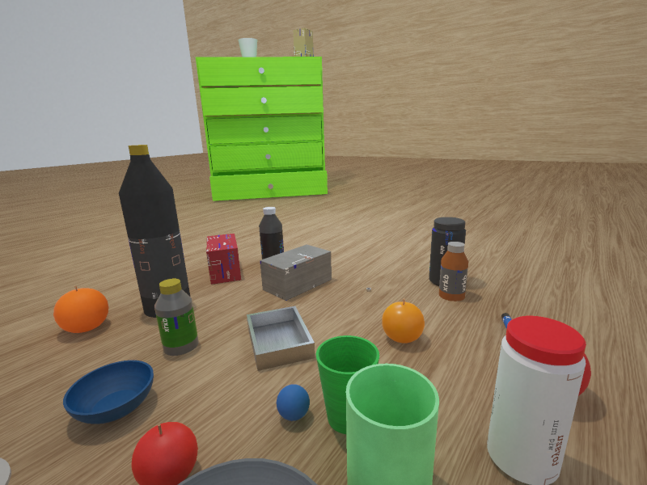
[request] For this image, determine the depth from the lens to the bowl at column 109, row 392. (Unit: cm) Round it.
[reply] about 47 centimeters
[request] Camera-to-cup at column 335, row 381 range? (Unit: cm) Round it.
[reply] about 37 centimeters
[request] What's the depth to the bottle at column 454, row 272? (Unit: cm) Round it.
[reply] about 67 centimeters
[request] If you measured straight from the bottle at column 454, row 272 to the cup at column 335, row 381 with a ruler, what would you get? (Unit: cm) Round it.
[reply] about 39 centimeters
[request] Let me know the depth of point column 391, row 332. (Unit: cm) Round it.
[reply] about 55 centimeters
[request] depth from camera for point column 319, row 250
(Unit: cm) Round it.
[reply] about 79 centimeters
